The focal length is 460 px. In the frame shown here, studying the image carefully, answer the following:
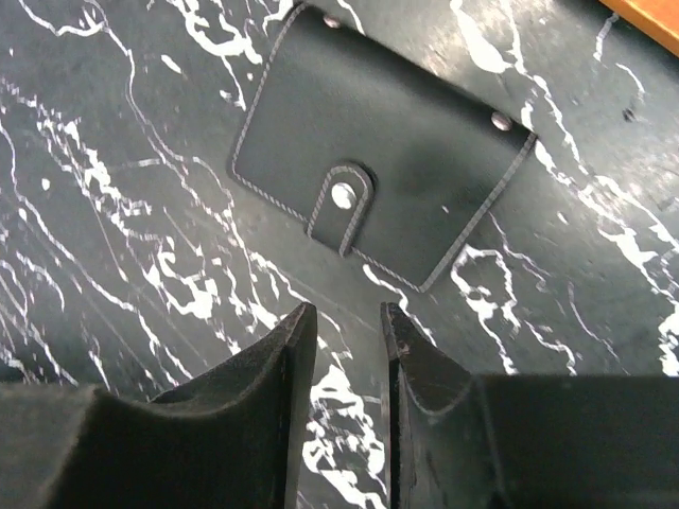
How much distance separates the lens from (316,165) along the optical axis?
187 mm

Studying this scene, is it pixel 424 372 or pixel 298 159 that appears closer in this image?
pixel 424 372

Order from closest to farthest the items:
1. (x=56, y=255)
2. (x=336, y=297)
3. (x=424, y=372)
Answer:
(x=424, y=372), (x=336, y=297), (x=56, y=255)

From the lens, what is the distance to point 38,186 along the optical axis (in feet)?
0.830

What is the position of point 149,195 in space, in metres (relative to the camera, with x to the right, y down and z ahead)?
(-0.094, -0.029, 0.235)

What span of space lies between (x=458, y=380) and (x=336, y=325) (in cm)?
14.9

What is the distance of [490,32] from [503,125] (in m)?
0.037

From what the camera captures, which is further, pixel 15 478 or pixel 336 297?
pixel 336 297

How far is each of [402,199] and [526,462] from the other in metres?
0.155

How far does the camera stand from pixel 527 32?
165 mm

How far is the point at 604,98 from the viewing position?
0.164m

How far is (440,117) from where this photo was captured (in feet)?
0.551

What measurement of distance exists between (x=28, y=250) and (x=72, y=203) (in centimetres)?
4.8

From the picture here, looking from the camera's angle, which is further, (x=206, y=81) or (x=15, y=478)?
(x=206, y=81)

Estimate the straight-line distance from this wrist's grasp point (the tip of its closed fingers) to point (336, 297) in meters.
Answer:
0.076

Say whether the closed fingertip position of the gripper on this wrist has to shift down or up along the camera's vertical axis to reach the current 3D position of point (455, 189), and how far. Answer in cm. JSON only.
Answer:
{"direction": "up", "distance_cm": 4.4}

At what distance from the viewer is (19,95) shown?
9.34 inches

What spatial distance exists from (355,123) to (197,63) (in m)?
0.081

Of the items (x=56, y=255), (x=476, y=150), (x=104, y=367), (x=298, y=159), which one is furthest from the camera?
(x=104, y=367)

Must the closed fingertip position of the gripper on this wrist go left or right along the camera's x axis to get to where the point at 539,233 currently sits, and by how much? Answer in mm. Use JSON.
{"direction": "right", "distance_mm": 82}

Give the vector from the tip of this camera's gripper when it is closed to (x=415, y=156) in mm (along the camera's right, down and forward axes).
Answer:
(27, -57, 25)

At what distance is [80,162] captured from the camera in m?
0.240

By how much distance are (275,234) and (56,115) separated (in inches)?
4.90

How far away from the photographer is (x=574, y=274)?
189 millimetres

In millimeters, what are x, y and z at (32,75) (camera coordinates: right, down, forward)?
(-148, -86, 231)

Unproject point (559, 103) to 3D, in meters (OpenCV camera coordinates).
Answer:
(0.084, -0.057, 0.169)

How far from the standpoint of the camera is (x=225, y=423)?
62mm
